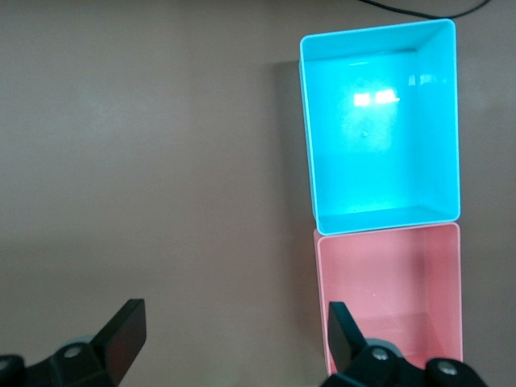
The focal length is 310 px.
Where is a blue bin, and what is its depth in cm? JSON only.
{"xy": [379, 86], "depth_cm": 58.8}
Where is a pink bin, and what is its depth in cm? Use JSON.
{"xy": [397, 276], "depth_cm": 63.6}
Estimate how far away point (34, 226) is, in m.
0.625
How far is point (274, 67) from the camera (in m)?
0.584
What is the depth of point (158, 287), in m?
0.640
